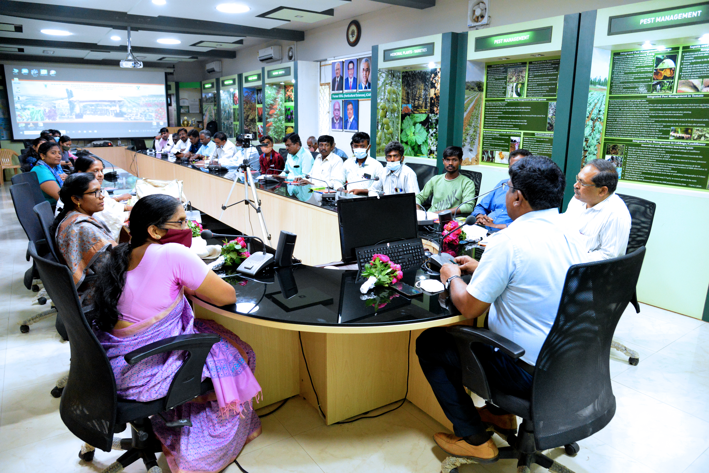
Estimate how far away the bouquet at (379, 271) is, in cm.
228.0
